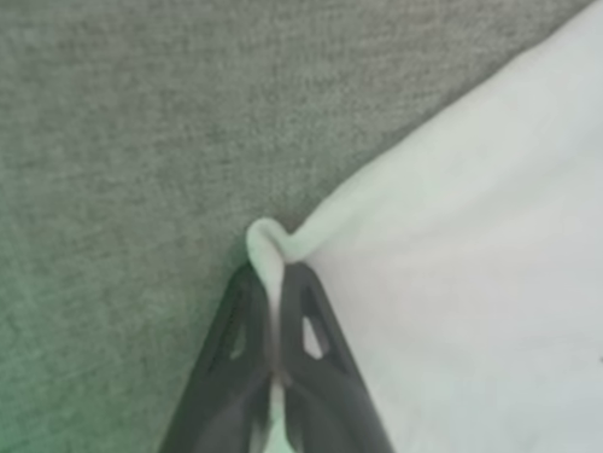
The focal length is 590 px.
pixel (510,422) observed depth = 122 mm
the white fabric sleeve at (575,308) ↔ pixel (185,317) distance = 77 mm
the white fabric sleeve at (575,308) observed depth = 121 mm
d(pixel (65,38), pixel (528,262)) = 89 mm
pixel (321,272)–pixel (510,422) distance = 55 mm
